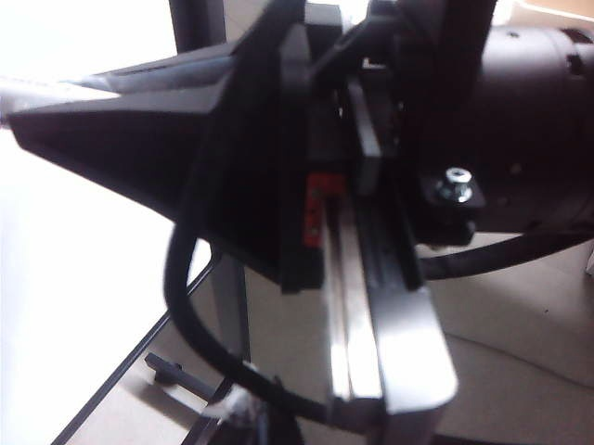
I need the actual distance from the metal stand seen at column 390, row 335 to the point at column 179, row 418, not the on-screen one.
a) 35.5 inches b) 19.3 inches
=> a
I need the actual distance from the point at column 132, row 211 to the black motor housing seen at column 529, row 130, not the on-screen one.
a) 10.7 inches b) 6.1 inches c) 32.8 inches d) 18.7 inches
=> a
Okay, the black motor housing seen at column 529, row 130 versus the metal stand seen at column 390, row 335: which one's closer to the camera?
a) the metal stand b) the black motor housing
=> a
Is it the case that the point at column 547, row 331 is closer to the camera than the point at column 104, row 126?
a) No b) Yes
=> a
